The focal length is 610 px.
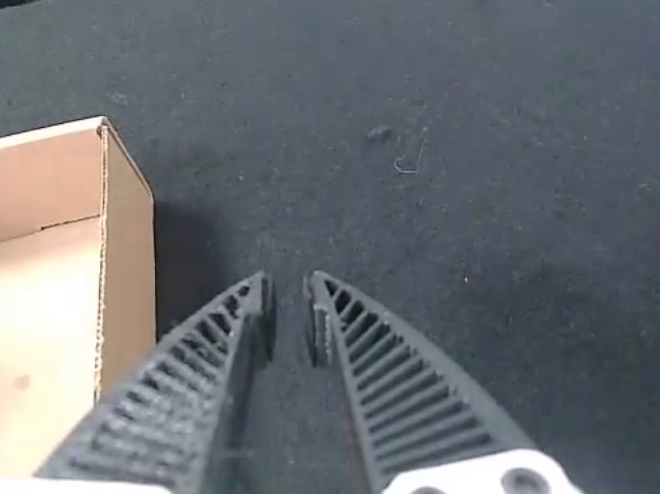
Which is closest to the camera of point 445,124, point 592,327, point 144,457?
point 144,457

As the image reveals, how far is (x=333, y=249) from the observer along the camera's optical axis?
24.6 centimetres

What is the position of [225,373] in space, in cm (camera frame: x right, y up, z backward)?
(-1.7, -2.1, -10.1)

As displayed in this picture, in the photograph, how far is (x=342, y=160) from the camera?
0.269 metres

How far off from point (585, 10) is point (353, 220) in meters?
0.166

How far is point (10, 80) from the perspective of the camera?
1.106ft

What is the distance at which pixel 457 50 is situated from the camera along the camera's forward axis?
0.969 ft

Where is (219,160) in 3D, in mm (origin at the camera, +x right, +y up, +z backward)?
(-51, 40, -279)

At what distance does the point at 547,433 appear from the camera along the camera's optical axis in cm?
20.1

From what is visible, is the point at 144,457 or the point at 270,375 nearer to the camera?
the point at 144,457

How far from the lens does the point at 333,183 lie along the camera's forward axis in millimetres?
263

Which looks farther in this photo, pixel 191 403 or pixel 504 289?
pixel 504 289

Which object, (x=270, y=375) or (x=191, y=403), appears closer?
(x=191, y=403)

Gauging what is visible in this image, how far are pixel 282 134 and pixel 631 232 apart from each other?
0.154 m

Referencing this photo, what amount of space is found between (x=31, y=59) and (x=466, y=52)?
244 mm

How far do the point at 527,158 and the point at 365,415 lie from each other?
7.48 inches

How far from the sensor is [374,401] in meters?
0.098

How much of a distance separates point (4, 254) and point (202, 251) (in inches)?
3.68

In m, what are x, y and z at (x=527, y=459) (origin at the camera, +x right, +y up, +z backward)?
(0.026, -0.028, -0.083)

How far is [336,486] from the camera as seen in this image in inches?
7.90

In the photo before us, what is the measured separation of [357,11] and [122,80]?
0.132 m

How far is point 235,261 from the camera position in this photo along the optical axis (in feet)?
0.820

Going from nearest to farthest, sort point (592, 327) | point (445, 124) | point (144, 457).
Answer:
point (144, 457) → point (592, 327) → point (445, 124)
